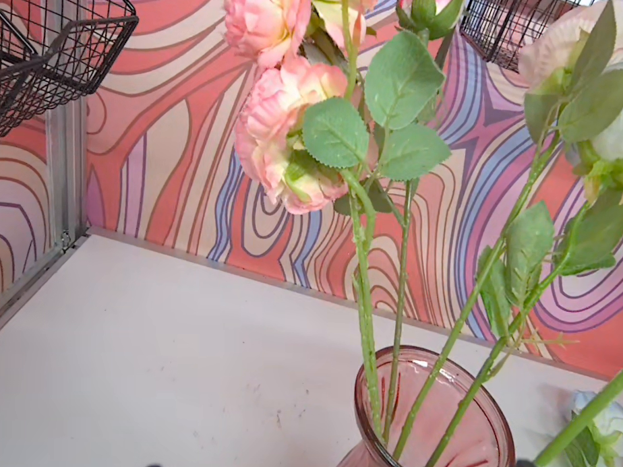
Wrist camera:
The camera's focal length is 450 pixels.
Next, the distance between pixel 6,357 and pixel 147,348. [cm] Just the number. 13.2
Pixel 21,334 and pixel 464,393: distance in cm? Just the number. 45.6
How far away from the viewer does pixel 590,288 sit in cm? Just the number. 66.3
